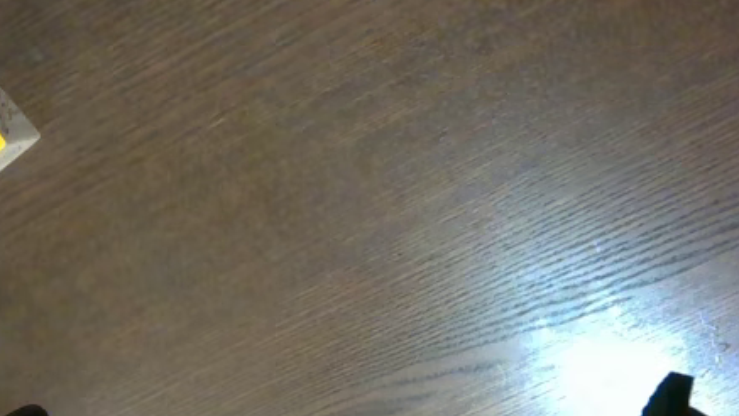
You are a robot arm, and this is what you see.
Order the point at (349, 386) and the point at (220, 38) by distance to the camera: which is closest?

the point at (220, 38)

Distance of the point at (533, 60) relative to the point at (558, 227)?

7.8 cm

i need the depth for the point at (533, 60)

24.9 cm

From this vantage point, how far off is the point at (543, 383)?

28.7 cm

